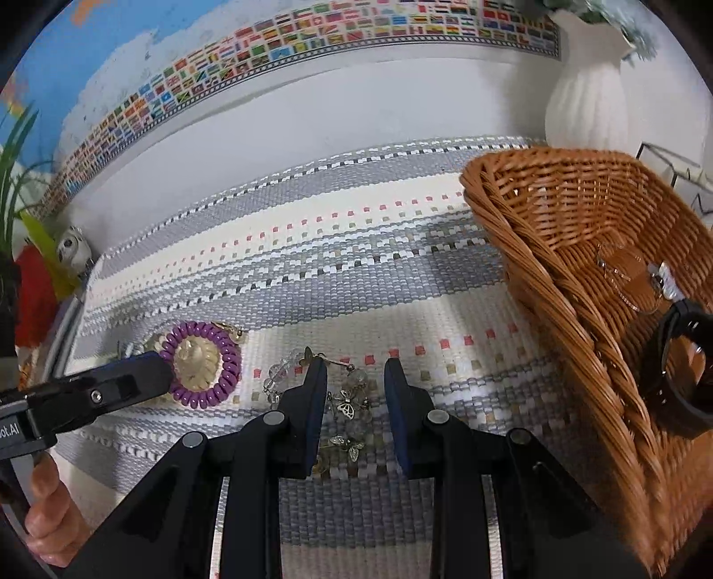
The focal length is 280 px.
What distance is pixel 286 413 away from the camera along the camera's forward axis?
0.270 feet

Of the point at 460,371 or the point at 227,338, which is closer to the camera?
the point at 460,371

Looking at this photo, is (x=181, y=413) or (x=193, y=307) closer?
(x=181, y=413)

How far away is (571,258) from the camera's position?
130 mm

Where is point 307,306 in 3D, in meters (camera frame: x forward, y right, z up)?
(0.167, -0.029, -0.006)

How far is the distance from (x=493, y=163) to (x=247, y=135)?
250 mm

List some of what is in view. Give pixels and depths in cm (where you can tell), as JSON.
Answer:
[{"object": "butterfly bead bracelet", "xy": [345, 405]}, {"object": "small figurine", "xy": [71, 250]}, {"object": "wicker basket", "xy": [557, 276], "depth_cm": 6.7}, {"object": "thin chain", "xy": [624, 276]}, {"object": "black watch", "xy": [686, 369]}, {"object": "white vase", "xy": [588, 94]}]

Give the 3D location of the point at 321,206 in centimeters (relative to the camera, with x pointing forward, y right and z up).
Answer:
(22.1, -2.9, 7.6)

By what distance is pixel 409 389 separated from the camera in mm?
97

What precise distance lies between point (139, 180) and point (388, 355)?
1.223 ft

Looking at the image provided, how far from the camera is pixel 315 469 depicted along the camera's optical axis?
4.22 inches

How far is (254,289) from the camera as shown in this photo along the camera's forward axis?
0.611ft

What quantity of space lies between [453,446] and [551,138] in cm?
28.1

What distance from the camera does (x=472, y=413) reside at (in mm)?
109

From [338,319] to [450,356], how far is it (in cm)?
6.6

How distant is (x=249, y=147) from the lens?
252mm

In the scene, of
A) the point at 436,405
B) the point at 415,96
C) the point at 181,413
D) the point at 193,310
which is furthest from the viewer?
the point at 415,96

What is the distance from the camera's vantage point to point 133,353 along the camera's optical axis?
174 mm
